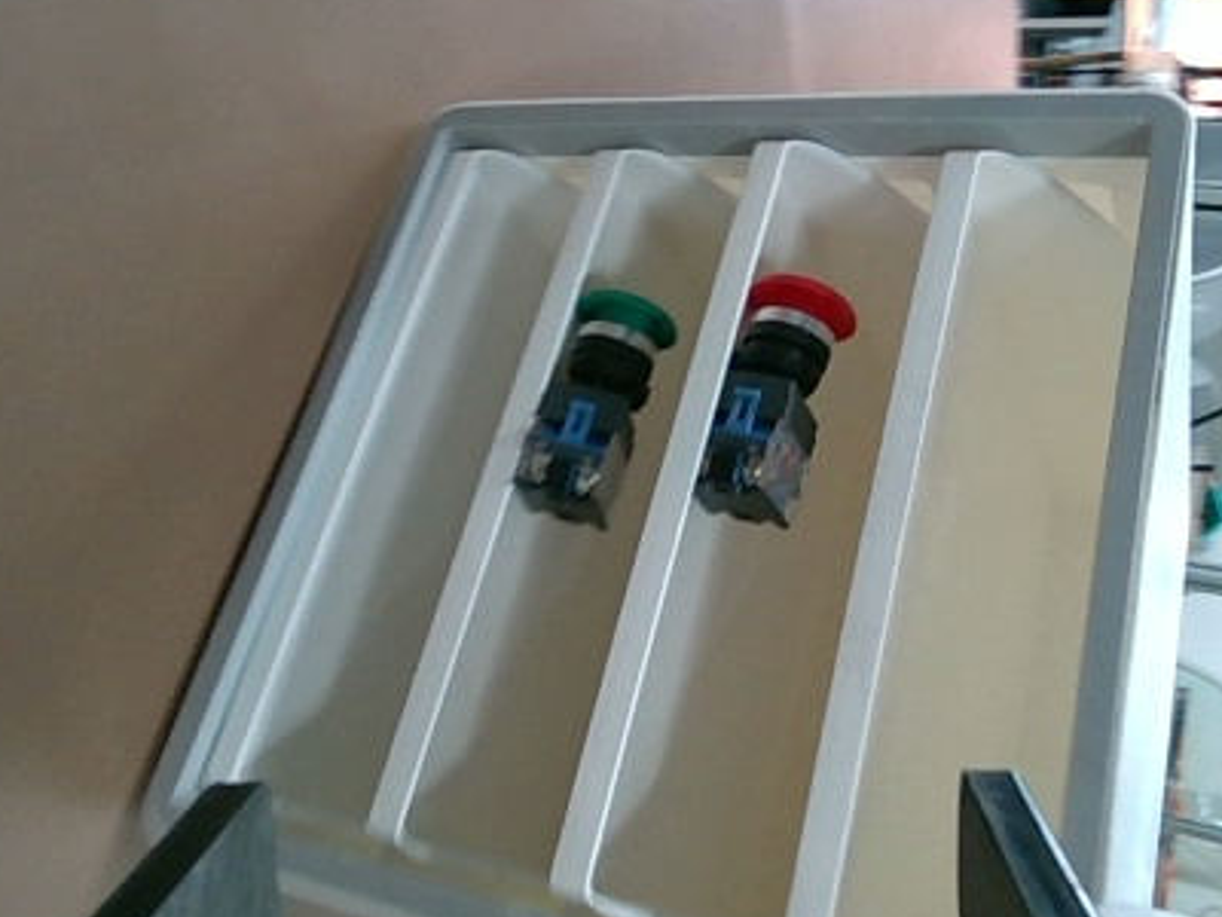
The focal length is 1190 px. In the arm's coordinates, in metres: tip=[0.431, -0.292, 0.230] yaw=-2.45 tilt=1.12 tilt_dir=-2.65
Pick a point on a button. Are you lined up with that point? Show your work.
Button: at (783, 395)
Where the gripper would land, going straight down: left of the image
Offset right in the image: about 0.208 m
Offset up in the image: about -0.006 m
Image right, in the arm's axes = (cos(yaw), sin(yaw)) = (cos(-2.45), sin(-2.45)) = (-0.770, -0.638)
Image up, in the arm's axes = (-sin(yaw), cos(yaw)) = (0.638, -0.770)
Move = offset right * image right + offset up * image up = 0.208 * (-0.770, -0.638) + (-0.006) * (0.638, -0.770) = (-0.164, -0.128) m
Goal = tip + move = (0.431, -0.292) + (-0.164, -0.128) = (0.267, -0.420) m
Distance to move = sqrt((-0.164)^2 + (-0.128)^2) = 0.208 m
Lined up (within 0.02 m)? 0.208 >= 0.02, so no
